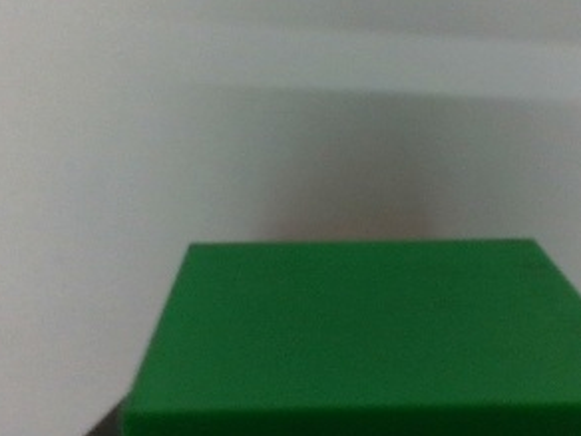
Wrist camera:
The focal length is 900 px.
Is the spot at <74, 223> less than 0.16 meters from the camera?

No

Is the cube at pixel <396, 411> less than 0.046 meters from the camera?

No

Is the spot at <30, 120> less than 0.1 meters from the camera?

No

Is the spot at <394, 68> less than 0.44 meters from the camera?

Yes

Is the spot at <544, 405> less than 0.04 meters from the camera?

No

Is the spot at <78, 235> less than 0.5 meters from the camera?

Yes

